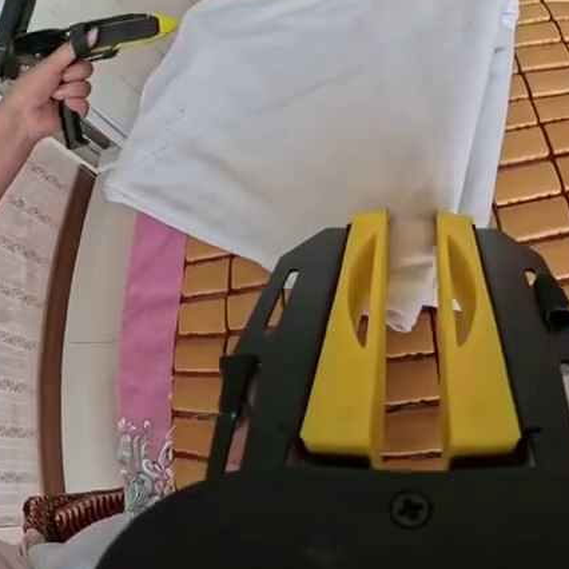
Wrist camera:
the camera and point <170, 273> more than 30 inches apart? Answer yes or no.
no
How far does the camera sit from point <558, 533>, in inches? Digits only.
1.5
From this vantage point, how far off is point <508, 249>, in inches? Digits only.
3.3
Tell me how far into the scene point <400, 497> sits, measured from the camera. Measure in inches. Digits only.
2.0
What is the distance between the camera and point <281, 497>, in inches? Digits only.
2.2
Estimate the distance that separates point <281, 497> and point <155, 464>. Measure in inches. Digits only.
8.4
